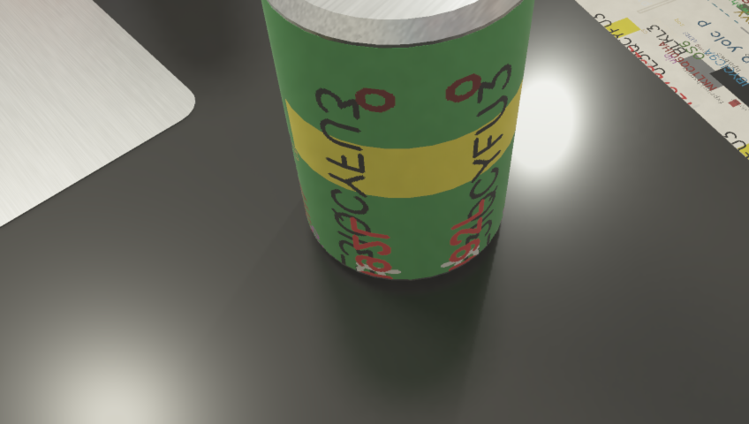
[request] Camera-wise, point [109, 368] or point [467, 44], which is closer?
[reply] Should be point [467, 44].
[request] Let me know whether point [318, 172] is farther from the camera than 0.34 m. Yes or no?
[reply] No
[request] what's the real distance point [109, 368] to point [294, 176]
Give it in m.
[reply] approx 0.098 m
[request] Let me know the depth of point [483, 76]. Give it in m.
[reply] It's about 0.183 m away.
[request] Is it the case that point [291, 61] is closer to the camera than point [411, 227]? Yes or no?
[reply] Yes
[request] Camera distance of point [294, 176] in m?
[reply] The camera is 0.284 m from point [294, 176].
